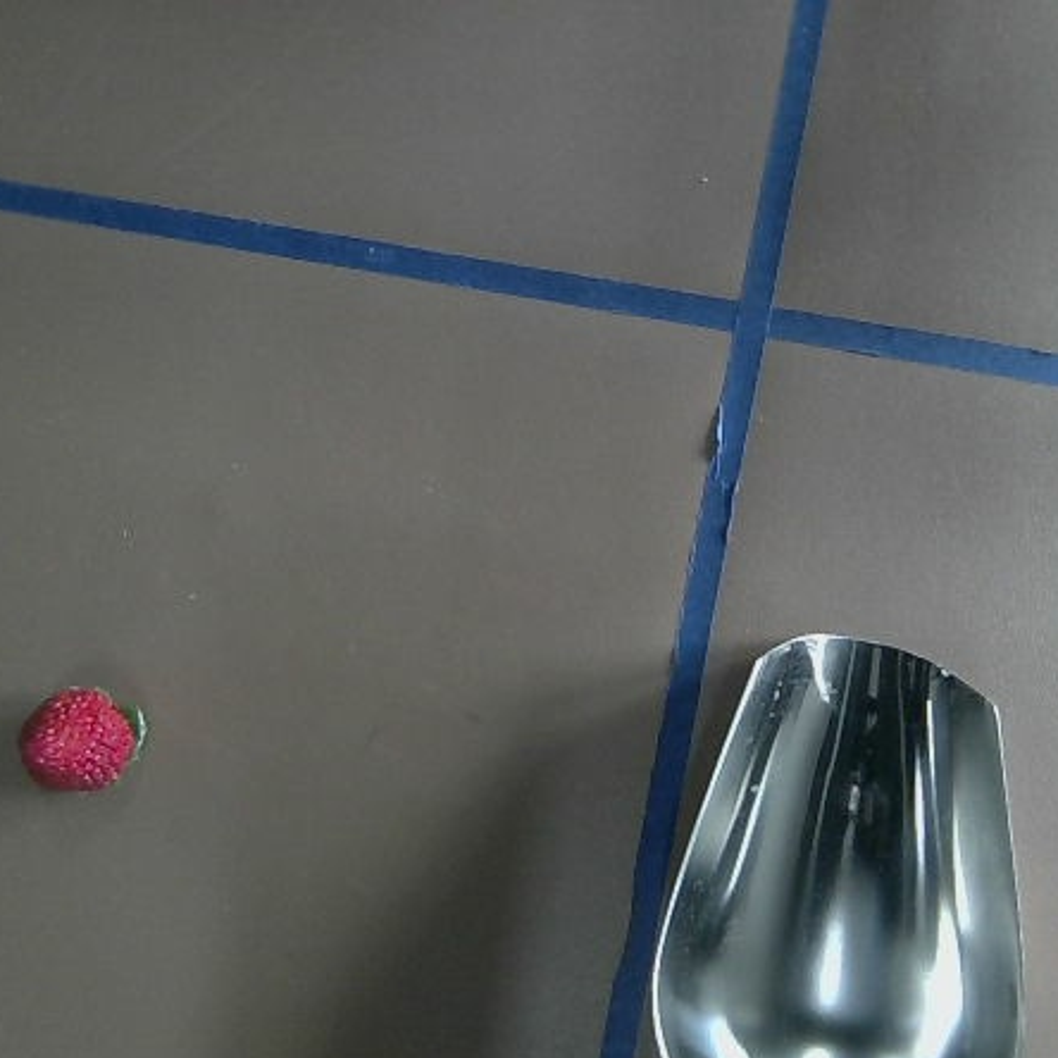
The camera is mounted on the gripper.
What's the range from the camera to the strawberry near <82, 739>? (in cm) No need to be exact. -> 32
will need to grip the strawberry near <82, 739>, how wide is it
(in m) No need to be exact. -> 0.03
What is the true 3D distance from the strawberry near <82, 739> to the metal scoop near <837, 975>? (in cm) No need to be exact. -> 23
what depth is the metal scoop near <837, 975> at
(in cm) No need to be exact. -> 31
